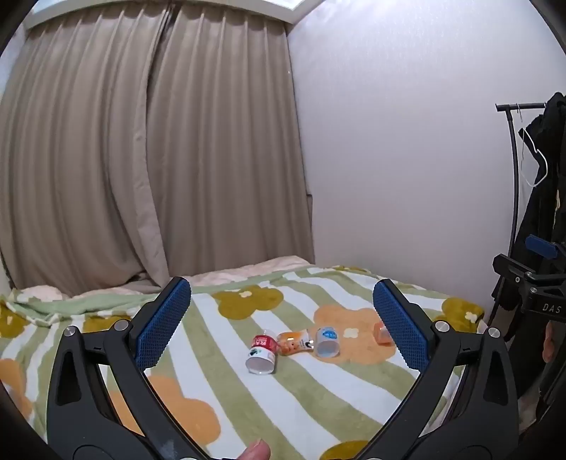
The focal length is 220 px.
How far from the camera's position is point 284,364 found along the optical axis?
448mm

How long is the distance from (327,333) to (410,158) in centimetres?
71.2

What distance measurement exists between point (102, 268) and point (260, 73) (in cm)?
141.8

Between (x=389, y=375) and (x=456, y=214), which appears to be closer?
(x=389, y=375)

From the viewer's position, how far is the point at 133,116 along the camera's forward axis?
2.287 feet

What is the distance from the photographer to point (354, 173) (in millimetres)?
1011

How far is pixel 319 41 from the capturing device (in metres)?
1.046

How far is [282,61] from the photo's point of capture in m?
1.275

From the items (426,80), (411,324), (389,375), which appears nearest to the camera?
(411,324)

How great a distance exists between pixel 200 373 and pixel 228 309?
296 mm

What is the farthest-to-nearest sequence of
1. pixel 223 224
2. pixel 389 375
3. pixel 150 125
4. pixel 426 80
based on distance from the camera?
1. pixel 223 224
2. pixel 150 125
3. pixel 426 80
4. pixel 389 375

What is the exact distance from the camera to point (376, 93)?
81.8cm

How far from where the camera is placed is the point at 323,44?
102.5 cm

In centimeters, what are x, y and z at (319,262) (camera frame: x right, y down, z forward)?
(22.2, 24.1, 131.2)

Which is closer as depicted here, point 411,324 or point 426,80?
point 411,324

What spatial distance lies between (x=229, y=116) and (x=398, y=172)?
2.894 ft

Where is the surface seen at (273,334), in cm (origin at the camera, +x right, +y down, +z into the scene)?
(-2.8, 32.0, 56.9)

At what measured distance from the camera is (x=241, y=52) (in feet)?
3.416

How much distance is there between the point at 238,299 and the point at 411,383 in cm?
62.8

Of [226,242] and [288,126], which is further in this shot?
[288,126]

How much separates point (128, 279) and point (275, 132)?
113.3cm

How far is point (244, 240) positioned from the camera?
3.739ft

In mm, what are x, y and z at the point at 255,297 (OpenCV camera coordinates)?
(-99, 274, 761)
